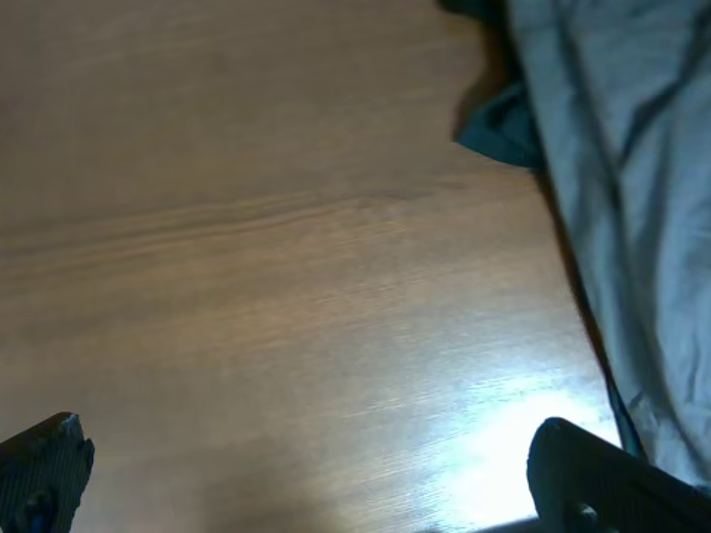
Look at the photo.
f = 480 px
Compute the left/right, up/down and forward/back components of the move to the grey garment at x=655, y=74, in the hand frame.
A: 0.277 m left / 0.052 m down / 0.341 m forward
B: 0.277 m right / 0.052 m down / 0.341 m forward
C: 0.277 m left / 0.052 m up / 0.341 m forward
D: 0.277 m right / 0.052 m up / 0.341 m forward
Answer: D
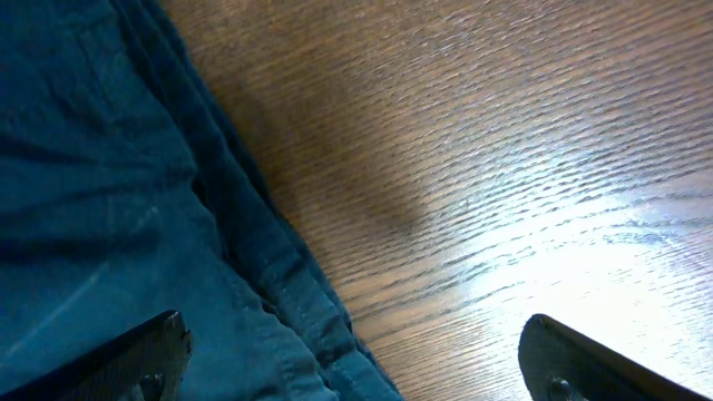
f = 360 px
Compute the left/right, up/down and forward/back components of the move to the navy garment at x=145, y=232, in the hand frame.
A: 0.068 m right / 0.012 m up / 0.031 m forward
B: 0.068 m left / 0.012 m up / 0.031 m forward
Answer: B
